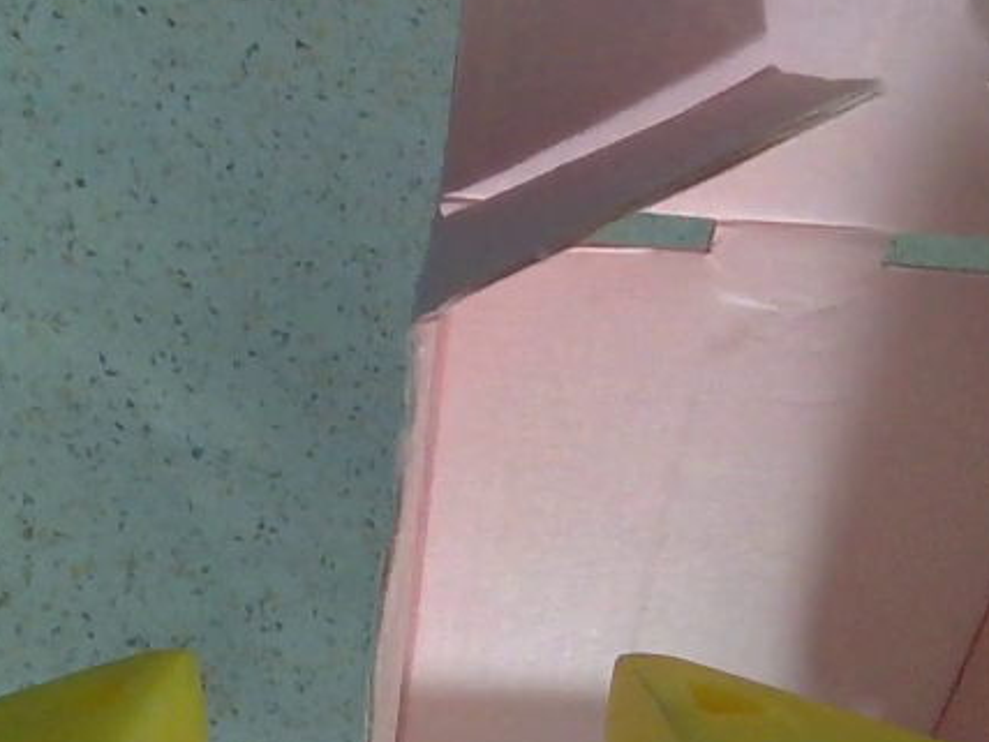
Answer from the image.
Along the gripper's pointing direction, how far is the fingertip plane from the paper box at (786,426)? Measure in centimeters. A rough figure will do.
Approximately 5 cm.

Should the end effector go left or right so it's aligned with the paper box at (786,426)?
The paper box at (786,426)? right.

